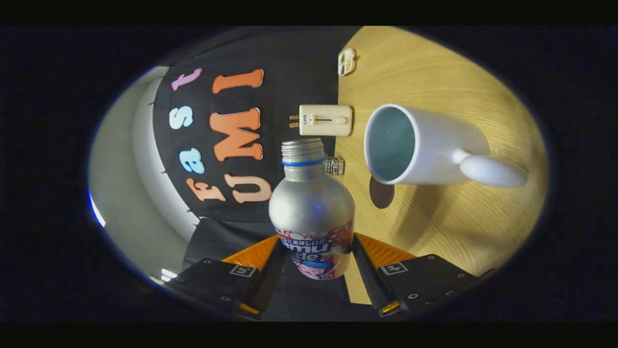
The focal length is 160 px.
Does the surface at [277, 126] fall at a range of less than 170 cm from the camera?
yes
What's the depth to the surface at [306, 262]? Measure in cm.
11.4 cm
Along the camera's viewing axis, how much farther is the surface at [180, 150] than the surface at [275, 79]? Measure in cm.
18.8 cm
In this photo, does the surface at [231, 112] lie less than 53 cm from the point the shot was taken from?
no
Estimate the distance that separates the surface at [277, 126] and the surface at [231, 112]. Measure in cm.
28.3 cm
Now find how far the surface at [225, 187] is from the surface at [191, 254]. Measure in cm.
94.8 cm
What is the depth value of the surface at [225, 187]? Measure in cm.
106.1 cm
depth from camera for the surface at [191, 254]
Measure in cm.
103.9 cm
